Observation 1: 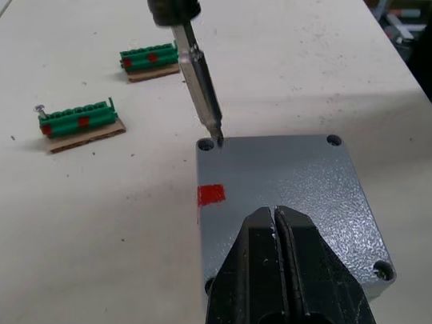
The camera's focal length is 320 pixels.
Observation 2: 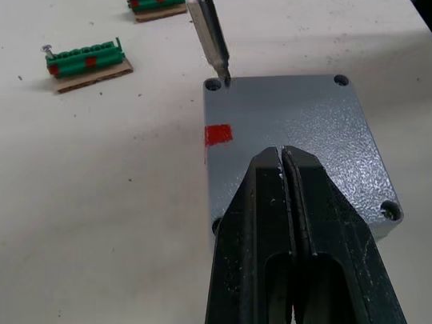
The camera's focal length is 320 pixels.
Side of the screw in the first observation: left.
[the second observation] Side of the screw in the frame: left.
